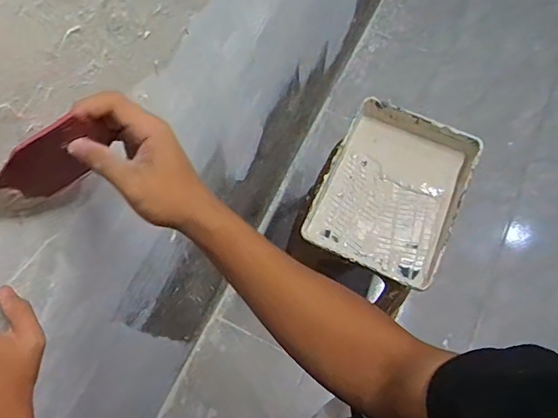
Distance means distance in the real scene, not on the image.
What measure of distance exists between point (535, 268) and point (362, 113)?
41.23 inches

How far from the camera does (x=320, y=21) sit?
1.02 metres

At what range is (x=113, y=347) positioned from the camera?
4.060 ft

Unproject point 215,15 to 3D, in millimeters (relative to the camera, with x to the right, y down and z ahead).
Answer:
(-77, -237, 563)

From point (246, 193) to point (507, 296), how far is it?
3.789 feet

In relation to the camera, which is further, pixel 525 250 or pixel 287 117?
pixel 525 250

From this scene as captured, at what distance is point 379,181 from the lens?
1006 millimetres

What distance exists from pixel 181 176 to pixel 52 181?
0.11 m

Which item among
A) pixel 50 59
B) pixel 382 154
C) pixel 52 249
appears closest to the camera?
pixel 50 59

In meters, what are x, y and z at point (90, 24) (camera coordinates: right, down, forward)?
(-0.149, -0.145, 0.361)

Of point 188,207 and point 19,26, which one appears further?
point 188,207

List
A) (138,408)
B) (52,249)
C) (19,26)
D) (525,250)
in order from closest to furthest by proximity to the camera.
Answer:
1. (19,26)
2. (52,249)
3. (138,408)
4. (525,250)

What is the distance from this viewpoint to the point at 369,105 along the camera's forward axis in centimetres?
102.0

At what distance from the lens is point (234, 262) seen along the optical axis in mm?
387

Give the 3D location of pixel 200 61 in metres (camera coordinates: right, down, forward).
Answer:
(-0.102, -0.191, 0.597)

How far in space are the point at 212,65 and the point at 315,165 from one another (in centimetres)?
94.3

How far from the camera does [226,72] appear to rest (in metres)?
0.69

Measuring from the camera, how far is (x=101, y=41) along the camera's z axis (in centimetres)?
38.8

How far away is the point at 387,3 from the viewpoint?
1775mm

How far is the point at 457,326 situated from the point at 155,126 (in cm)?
118.6

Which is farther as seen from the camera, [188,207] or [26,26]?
[188,207]

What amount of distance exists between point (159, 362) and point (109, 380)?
0.436ft

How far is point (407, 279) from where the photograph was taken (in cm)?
91.4
